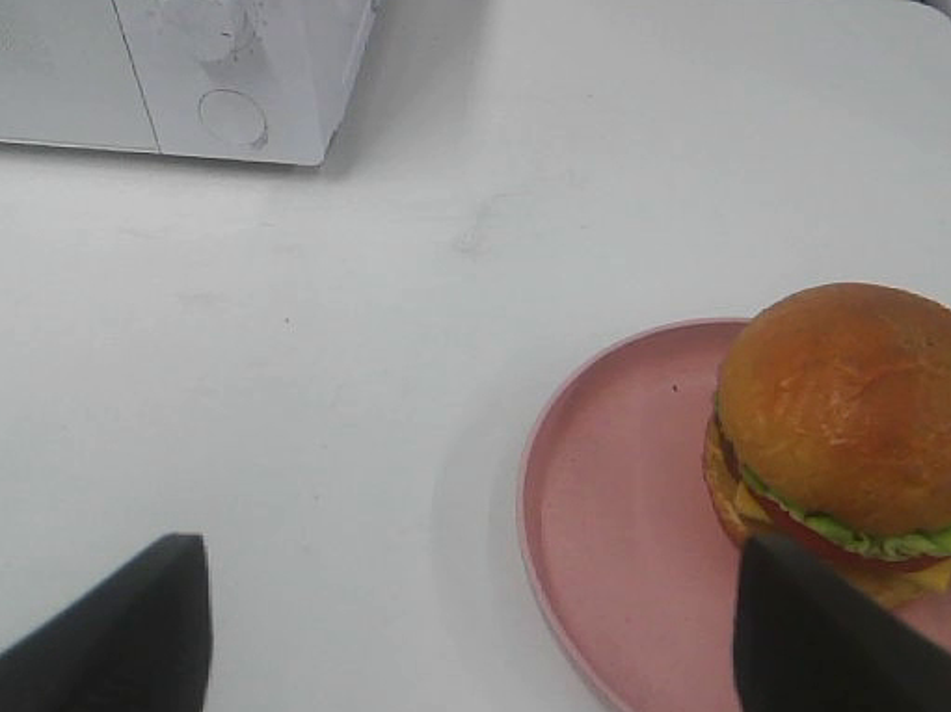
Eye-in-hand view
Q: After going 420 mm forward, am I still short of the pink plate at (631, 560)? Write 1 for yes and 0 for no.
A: 0
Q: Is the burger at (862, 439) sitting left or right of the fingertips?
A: Right, no doubt.
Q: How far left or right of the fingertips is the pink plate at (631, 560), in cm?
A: Just about 6.6 cm to the right.
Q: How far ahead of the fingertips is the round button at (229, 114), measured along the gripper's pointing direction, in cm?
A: Approx. 41.0 cm.
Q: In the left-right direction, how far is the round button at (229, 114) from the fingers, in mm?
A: About 123 mm to the left, I think.
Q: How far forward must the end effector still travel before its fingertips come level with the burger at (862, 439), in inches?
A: Roughly 6.8 in ahead of the tips.
